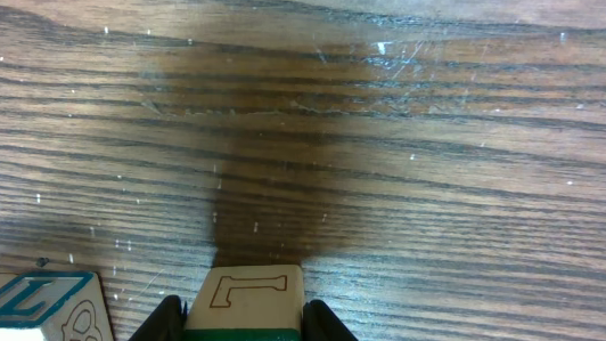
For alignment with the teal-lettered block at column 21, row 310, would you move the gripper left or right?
My answer: left.
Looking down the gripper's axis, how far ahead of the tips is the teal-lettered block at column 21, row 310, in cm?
Approx. 0.9 cm.
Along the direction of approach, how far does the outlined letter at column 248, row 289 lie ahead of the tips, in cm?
0.8 cm forward.
